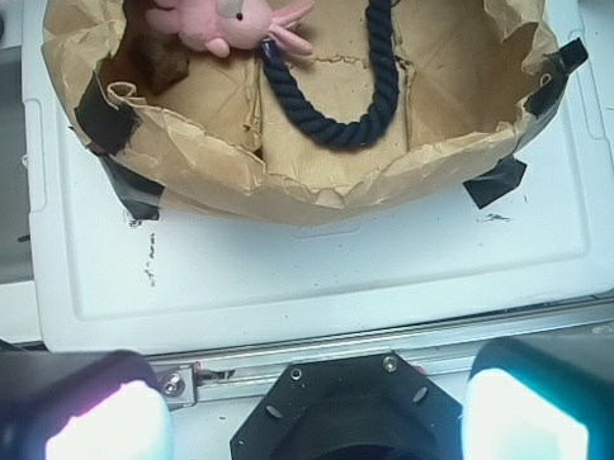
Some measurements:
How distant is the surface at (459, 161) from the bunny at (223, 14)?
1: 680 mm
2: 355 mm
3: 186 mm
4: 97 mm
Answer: 3
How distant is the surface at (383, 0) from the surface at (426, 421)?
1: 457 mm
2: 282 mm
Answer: 2
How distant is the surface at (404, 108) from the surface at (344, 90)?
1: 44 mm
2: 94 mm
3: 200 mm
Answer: 1
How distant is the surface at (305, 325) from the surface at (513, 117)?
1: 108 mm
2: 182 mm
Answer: 2
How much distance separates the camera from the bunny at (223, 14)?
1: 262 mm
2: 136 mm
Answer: 1
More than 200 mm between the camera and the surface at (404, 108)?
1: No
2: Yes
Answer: 2
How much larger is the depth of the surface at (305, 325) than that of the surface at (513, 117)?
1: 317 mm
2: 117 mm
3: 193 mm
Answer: 2
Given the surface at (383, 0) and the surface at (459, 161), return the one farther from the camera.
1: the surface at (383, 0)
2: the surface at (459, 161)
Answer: 1
